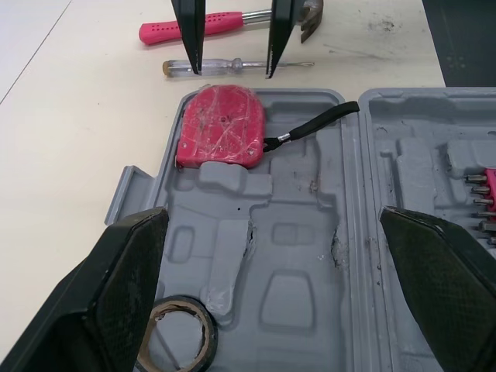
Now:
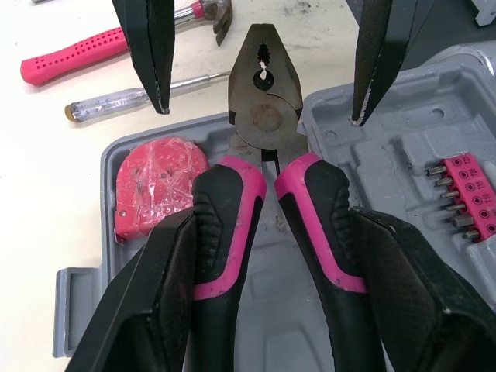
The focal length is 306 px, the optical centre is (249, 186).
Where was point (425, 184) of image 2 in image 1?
[461, 187]
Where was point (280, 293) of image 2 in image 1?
[296, 244]
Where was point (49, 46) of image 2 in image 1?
[165, 19]
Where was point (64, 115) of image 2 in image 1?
[161, 69]
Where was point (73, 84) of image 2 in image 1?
[175, 49]
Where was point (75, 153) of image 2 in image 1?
[161, 98]
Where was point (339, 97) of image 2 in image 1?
[398, 97]
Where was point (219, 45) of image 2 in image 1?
[303, 41]
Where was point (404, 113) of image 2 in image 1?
[458, 125]
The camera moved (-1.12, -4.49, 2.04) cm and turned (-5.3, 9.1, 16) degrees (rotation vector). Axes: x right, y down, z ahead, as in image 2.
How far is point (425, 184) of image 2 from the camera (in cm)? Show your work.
Same point in image 1: (461, 187)
Lens distortion: small
Without the rotation = (461, 187) rotated by (5.3, -9.1, -16) degrees = (387, 112)
Disparity in y = 112 - 184 = -72 px
Pixels from centre = 112 - 186 = -74 px
Depth = (focal length * move down - pixels from centre * move ahead) / disparity = (306 * (-4.49) - (-74) * 2.04) / (-72) = (-1373.94 - (-150.96)) / (-72) = -1222.98 / (-72) = 17.0 cm
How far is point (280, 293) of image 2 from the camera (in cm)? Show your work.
Same point in image 1: (296, 244)
Lens distortion: small
Without the rotation = (296, 244) rotated by (5.3, -9.1, -16) degrees = (257, 207)
Disparity in y = 207 - 293 = -86 px
Pixels from centre = 207 - 186 = 21 px
Depth = (focal length * move down - pixels from centre * move ahead) / disparity = (306 * (-4.49) - 21 * 2.04) / (-86) = (-1373.94 - 42.84) / (-86) = -1416.78 / (-86) = 16.5 cm
